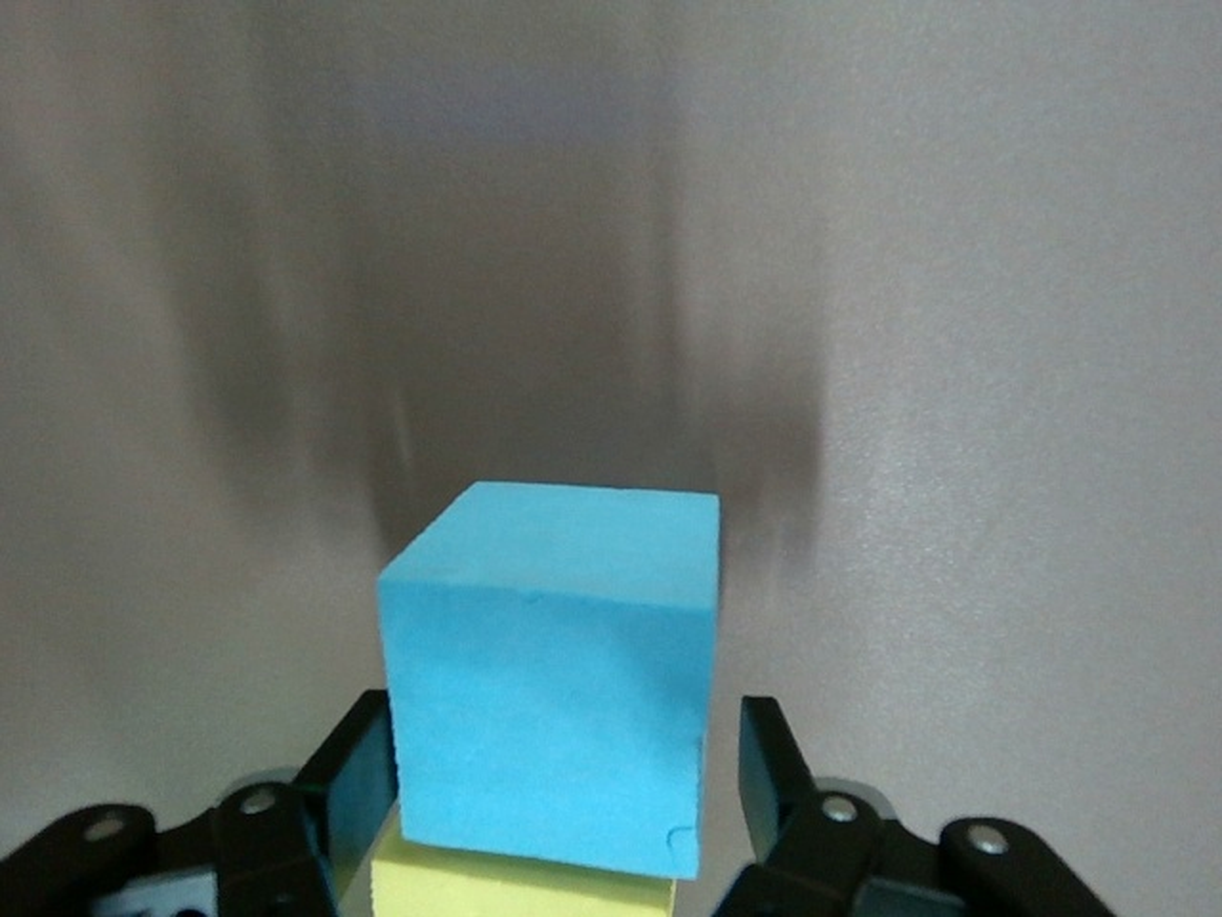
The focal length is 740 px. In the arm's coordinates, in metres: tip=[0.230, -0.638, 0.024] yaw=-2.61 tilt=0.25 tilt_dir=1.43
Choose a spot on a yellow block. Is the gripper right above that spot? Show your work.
Yellow block: at (417, 879)
Where the gripper would land: (570, 746)
Offset right in the picture ≈ -0.024 m
Offset up in the picture ≈ -0.009 m
Picture right, in the arm's axes = (cos(yaw), sin(yaw)) = (cos(-2.61), sin(-2.61)) = (-0.862, -0.507)
Picture up, in the arm's axes = (-sin(yaw), cos(yaw)) = (0.507, -0.862)
Move = offset right · picture right + offset up · picture up = -0.024 · (-0.862, -0.507) + (-0.009) · (0.507, -0.862) = (0.016, 0.020) m
Goal = tip + move = (0.230, -0.638) + (0.016, 0.020) = (0.246, -0.618) m
Distance to move = √(0.016² + 0.020²) = 0.026 m
Lined up (within 0.02 m)? 0.026 ≥ 0.02, so no
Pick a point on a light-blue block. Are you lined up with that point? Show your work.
Light-blue block: at (548, 612)
Where the gripper would land: (570, 746)
Offset right in the picture ≈ 0.004 m
Offset up in the picture ≈ 0.049 m
Picture right, in the arm's axes = (cos(yaw), sin(yaw)) = (cos(-2.61), sin(-2.61)) = (-0.862, -0.507)
Picture up, in the arm's axes = (-sin(yaw), cos(yaw)) = (0.507, -0.862)
Move = offset right · picture right + offset up · picture up = 0.004 · (-0.862, -0.507) + 0.049 · (0.507, -0.862) = (0.021, -0.044) m
Goal = tip + move = (0.230, -0.638) + (0.021, -0.044) = (0.251, -0.682) m
Distance to move = √(0.021² + (-0.044)²) = 0.049 m
Lined up (within 0.02 m)? 0.049 ≥ 0.02, so no
